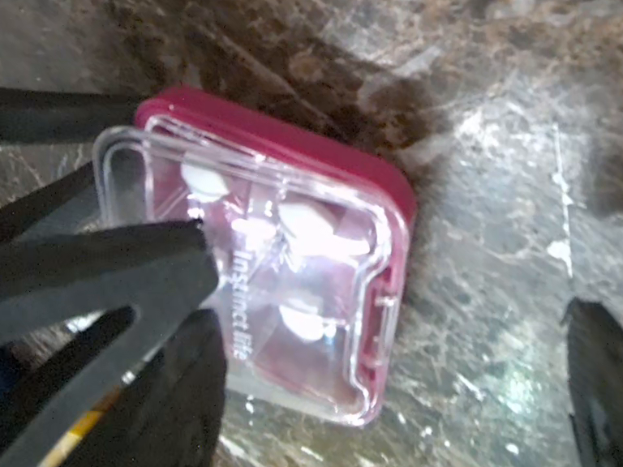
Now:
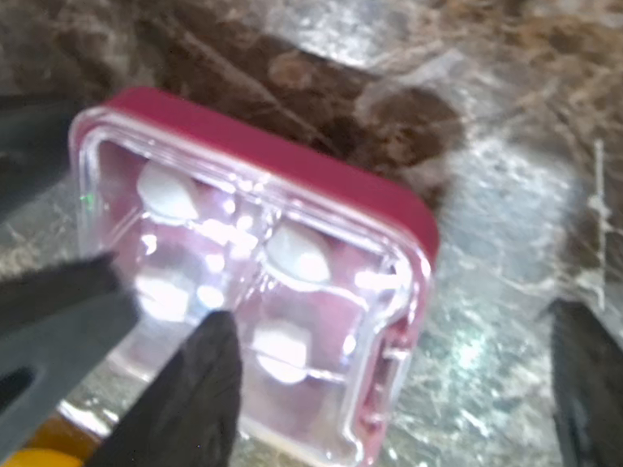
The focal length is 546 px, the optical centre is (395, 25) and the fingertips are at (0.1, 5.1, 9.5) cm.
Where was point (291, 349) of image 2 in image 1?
[307, 312]
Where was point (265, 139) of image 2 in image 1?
[280, 126]
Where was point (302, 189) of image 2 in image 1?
[304, 167]
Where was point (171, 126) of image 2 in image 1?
[204, 117]
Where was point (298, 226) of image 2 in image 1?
[305, 199]
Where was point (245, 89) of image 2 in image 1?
[270, 83]
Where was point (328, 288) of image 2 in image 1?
[332, 253]
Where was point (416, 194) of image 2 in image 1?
[406, 171]
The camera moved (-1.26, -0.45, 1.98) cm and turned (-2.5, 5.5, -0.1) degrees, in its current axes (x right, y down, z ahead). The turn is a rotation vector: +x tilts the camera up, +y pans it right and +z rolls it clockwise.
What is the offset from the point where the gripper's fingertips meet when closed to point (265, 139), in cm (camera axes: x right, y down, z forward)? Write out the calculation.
In image 1: (280, 126)
Lens distortion: small
Corrected for the turn = (280, 126) rotated by (2.5, -5.5, 0.1) degrees = (225, 104)
Shift in x = 225 - 265 = -40 px
Pixels from centre = 225 - 395 = -170 px
Depth = (focal length * move right - pixels from centre * move ahead) / shift = (546 * (-1.26) - (-170) * 1.98) / (-40) = (-687.96 - (-336.6)) / (-40) = -351.36 / (-40) = 8.8 cm
Right of the camera = (x - centre x) * depth / focal length = (265 - 395) * 8.8 / 546 = -2.1 cm
Down from the camera = (y - centre y) * depth / focal length = (139 - 25) * 8.8 / 546 = 1.8 cm
From the fingertips = (right, down, depth) - fingertips = (-2.1, 1.8, 8.8) - (0.1, 5.1, 9.5) = (-2.2, -3.3, -0.7) cm
Between the fingers? no
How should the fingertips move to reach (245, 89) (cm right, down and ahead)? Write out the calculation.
In image 1: (270, 83)
Lens distortion: small
Corrected for the turn = (270, 83) rotated by (2.5, -5.5, 0.1) degrees = (214, 60)
Shift in x = 214 - 245 = -31 px
Pixels from centre = 214 - 395 = -181 px
Depth = (focal length * move right - pixels from centre * move ahead) / shift = (546 * (-1.26) - (-181) * 1.98) / (-31) = (-687.96 - (-358.38)) / (-31) = -329.58 / (-31) = 10.6 cm
Right of the camera = (x - centre x) * depth / focal length = (245 - 395) * 10.6 / 546 = -2.9 cm
Down from the camera = (y - centre y) * depth / focal length = (89 - 25) * 10.6 / 546 = 1.2 cm
From the fingertips = (right, down, depth) - fingertips = (-2.9, 1.2, 10.6) - (0.1, 5.1, 9.5) = (-3.0, -3.9, 1.1) cm
Between the fingers? no
